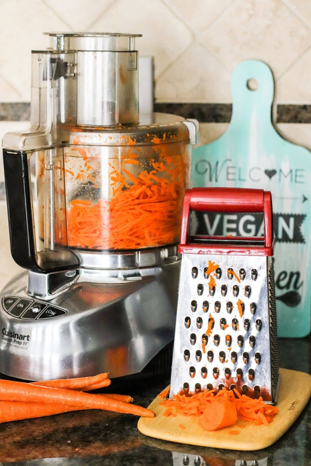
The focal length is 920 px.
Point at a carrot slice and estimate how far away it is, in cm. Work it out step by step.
Position in the image: (218, 415)
Edge pixels: (200, 423), (235, 409)
Span in the image = √((235 − 200)² + (423 − 409)²) = 38 px
Physical span ≈ 4.2 cm
Depth = focal length × physical span ÷ span in the image = 920 × 4.2 ÷ 38 = 101.7 cm
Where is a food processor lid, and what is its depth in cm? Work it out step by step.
Position in the image: (134, 132)
Edge pixels: (69, 138), (191, 125)
Span in the image = √((191 − 69)² + (138 − 125)²) = 123 px
Physical span ≈ 14.5 cm
Depth = focal length × physical span ÷ span in the image = 920 × 14.5 ÷ 123 = 108.5 cm
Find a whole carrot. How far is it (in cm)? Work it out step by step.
Position in the image: (75, 381)
Edge pixels: (32, 384), (110, 380)
Span in the image = √((110 − 32)² + (384 − 380)²) = 78 px
Physical span ≈ 9.0 cm
Depth = focal length × physical span ÷ span in the image = 920 × 9.0 ÷ 78 = 106.2 cm
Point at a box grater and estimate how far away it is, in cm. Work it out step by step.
Position in the image: (227, 301)
Edge pixels: (227, 387), (229, 188)
Span in the image = √((229 − 227)² + (387 − 188)²) = 199 px
Physical span ≈ 22.8 cm
Depth = focal length × physical span ÷ span in the image = 920 × 22.8 ÷ 199 = 105.4 cm
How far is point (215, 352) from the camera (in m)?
1.057
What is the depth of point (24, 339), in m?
1.067
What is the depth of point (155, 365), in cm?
110.6
